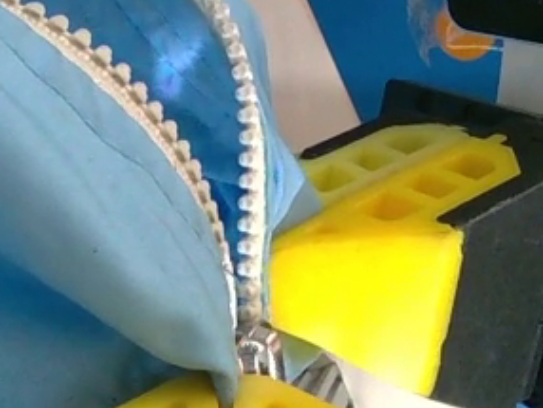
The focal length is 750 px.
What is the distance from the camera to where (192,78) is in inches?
4.34

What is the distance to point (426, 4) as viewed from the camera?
0.757m

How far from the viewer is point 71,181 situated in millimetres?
86

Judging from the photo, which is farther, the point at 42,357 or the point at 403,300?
the point at 403,300

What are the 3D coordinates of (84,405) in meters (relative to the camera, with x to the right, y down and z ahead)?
(-0.024, 0.025, 0.096)

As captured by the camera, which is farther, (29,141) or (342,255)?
(342,255)

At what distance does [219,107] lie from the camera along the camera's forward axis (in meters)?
0.110

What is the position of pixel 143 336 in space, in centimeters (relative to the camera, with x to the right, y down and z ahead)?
(-1.5, 1.5, 8.7)

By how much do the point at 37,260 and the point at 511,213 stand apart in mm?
96

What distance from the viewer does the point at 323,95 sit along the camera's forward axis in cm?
78.9

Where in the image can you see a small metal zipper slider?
(259, 355)

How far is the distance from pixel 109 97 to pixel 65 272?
0.074 ft

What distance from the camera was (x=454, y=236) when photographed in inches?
5.56

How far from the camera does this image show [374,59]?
2.540 feet

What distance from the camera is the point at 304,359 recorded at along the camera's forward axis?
0.154m

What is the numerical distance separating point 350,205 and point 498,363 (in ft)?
0.154

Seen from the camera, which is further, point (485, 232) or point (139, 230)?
point (485, 232)

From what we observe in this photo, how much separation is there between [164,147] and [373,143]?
9.4 cm
